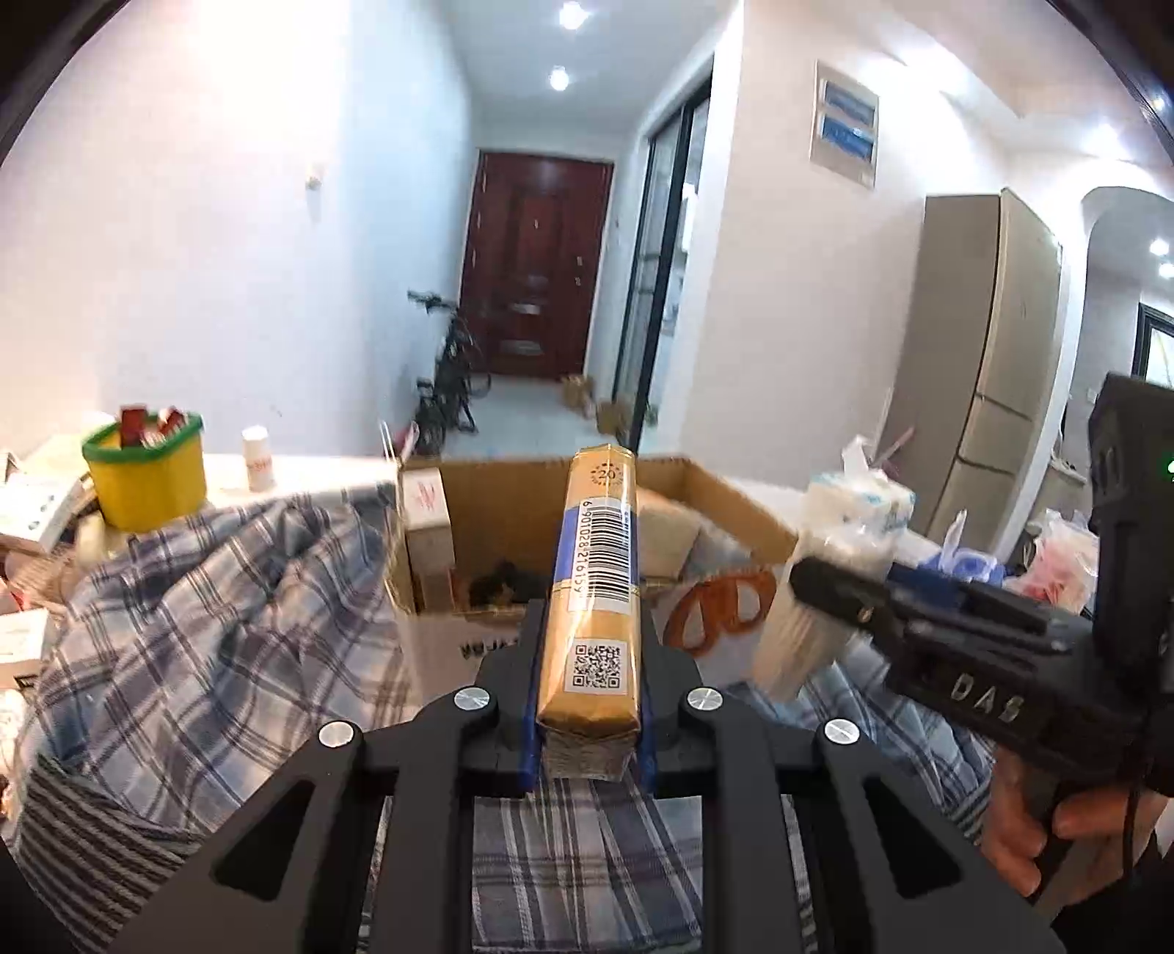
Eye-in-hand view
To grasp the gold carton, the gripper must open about 20 millimeters.
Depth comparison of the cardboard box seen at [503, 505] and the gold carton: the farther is the cardboard box.
